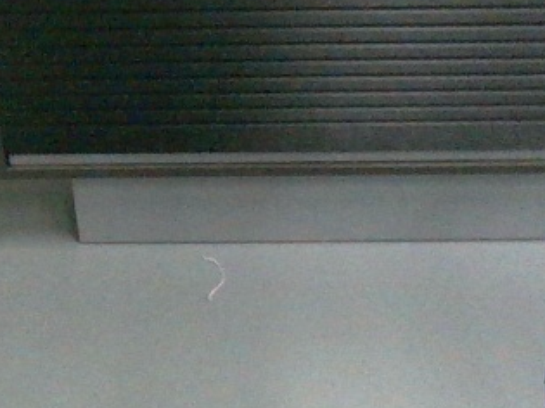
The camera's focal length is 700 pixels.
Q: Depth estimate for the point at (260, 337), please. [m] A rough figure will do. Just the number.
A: 0.93
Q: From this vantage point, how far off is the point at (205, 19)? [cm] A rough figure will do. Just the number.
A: 89
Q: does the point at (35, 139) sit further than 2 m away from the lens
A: no
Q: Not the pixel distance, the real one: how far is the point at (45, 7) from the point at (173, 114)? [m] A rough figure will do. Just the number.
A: 0.22
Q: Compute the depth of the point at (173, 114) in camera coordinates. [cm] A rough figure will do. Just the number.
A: 95
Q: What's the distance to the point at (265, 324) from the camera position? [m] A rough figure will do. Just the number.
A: 0.96
